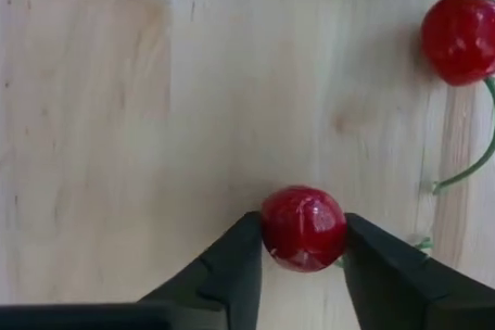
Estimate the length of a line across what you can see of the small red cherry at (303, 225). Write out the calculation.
Physical span ≈ 2.3 cm
Opposite edges: (303, 186), (303, 271)
Span in pixels = 271 − 186 = 85 px
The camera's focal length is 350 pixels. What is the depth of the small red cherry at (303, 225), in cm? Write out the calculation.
Distance from the camera = focal length × physical span ÷ span in pixels = 350 × 2.3 ÷ 85 = 9.5 cm
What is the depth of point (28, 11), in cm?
9.8
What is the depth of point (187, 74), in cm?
10.4
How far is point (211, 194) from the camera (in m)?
0.11
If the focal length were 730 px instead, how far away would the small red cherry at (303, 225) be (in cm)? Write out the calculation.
Distance from the camera = focal length × physical span ÷ span in pixels = 730 × 2.3 ÷ 85 = 19.8 cm
